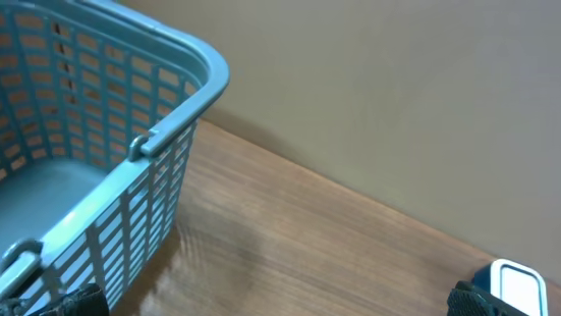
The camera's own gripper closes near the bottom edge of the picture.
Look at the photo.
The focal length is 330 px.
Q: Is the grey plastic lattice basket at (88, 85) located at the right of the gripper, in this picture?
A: No.
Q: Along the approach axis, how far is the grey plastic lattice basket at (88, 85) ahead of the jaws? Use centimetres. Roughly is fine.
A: 35 cm.
